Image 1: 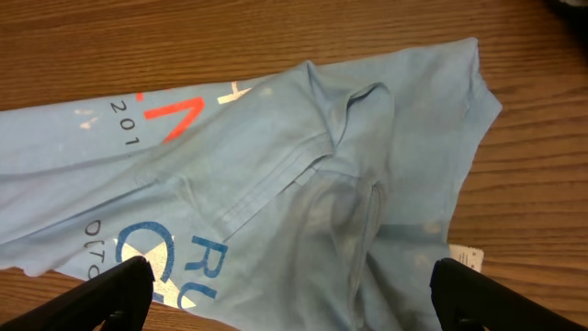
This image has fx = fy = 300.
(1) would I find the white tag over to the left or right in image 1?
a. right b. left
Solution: a
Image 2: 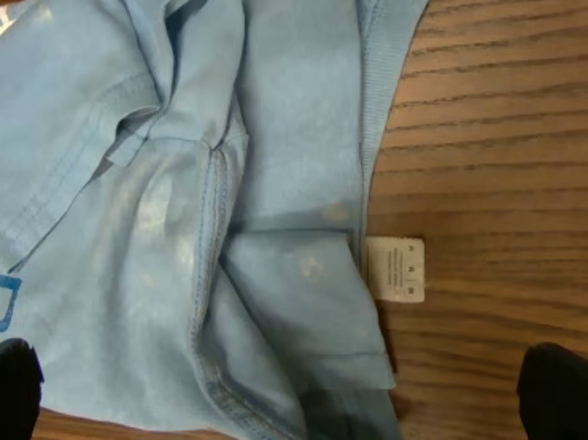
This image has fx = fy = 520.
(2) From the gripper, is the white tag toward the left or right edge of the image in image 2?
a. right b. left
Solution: a
